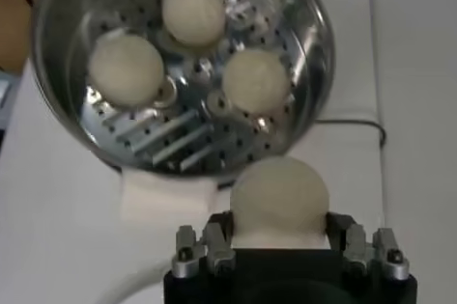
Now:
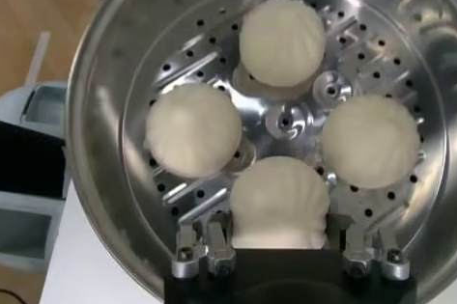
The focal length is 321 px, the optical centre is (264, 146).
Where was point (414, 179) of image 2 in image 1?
[287, 111]
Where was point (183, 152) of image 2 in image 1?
[120, 80]
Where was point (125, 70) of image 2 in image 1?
[71, 24]
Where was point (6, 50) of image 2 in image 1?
out of view
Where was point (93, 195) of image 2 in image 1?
[54, 98]
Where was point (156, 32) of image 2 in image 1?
out of view
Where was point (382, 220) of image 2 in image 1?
[266, 136]
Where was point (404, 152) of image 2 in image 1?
[275, 84]
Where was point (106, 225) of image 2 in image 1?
[66, 117]
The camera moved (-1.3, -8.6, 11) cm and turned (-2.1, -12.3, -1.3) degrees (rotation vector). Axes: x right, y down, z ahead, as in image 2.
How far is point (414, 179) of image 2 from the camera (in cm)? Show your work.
In image 1: (287, 111)
Lens distortion: small
Without the rotation = (287, 111) rotated by (2.1, 12.3, 1.3) degrees = (360, 99)
Parallax in y = 99 - 179 = -80 px
Pixels from centre = 99 - 146 = -47 px
Depth = (focal length * move down - pixels from centre * move ahead) / parallax = (321 * (-8.6) - (-47) * 11) / (-80) = (-2760.6 - (-517)) / (-80) = -2243.6 / (-80) = 28.0 cm
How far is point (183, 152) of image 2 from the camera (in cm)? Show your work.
In image 1: (120, 80)
Lens distortion: small
Without the rotation = (120, 80) rotated by (2.1, 12.3, 1.3) degrees = (197, 70)
Parallax in y = 70 - 152 = -82 px
Pixels from centre = 70 - 146 = -76 px
Depth = (focal length * move down - pixels from centre * move ahead) / parallax = (321 * (-8.6) - (-76) * 11) / (-82) = (-2760.6 - (-836)) / (-82) = -1924.6 / (-82) = 23.5 cm
